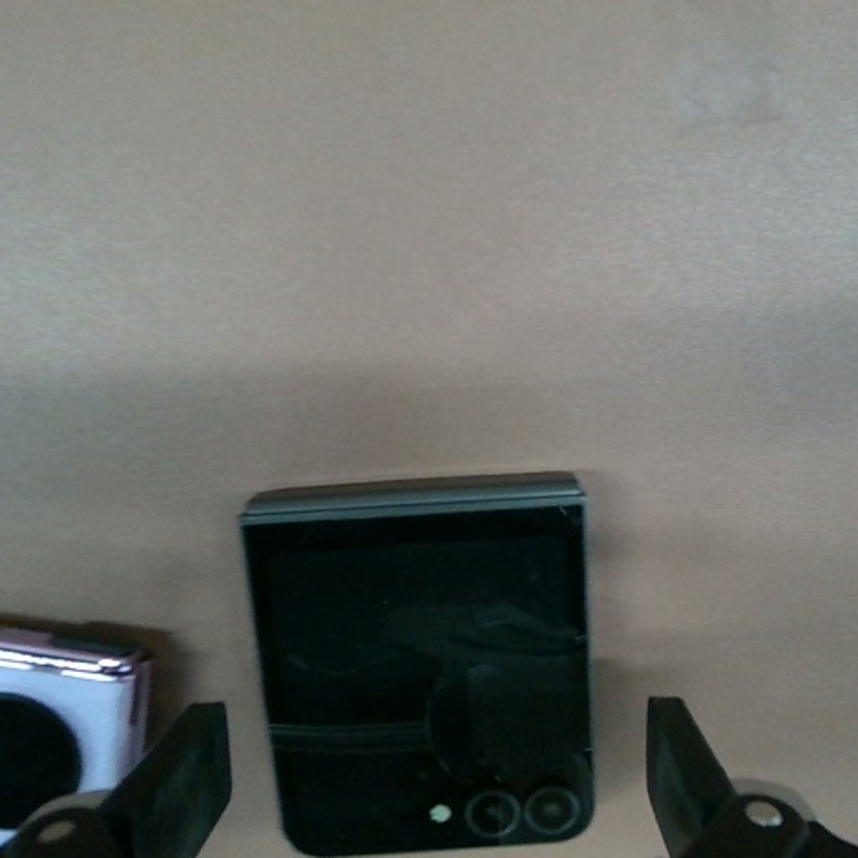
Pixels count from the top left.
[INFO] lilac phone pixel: [6, 749]
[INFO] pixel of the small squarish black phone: [420, 667]
